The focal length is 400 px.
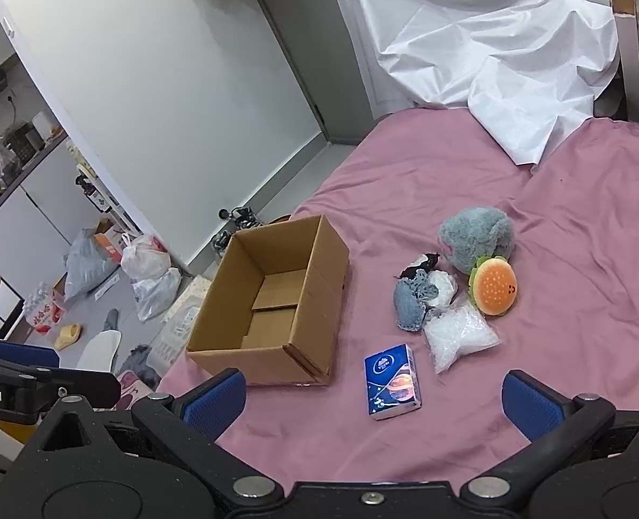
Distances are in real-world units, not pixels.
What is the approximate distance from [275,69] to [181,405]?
5.876 ft

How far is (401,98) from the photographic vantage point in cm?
94.4

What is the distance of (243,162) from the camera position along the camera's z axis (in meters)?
1.68

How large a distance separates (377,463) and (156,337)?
1292mm

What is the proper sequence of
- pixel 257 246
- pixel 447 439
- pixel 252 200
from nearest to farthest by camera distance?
pixel 447 439
pixel 257 246
pixel 252 200

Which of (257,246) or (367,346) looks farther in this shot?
(257,246)

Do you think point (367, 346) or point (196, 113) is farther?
point (196, 113)

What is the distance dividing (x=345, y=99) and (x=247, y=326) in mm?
1374

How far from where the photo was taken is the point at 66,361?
1677mm

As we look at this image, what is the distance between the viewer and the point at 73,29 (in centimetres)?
103.2

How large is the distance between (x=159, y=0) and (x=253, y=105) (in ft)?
2.07

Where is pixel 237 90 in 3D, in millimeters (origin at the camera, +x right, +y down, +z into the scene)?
(-362, -708, 1556)

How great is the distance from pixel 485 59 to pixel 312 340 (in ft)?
2.26

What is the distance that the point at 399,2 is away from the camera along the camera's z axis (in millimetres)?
777

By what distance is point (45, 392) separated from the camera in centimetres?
13.9

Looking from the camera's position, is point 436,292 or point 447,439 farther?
point 436,292

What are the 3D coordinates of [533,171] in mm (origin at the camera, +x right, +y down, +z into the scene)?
(315, -136, 525)

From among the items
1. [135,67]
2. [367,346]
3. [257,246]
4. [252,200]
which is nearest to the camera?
[367,346]

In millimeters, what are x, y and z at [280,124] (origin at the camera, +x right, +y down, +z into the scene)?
(-186, -613, 1751)

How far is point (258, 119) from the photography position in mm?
1668

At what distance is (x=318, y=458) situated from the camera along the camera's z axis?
39.4 centimetres

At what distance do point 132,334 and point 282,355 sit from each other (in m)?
1.38

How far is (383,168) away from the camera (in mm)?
694
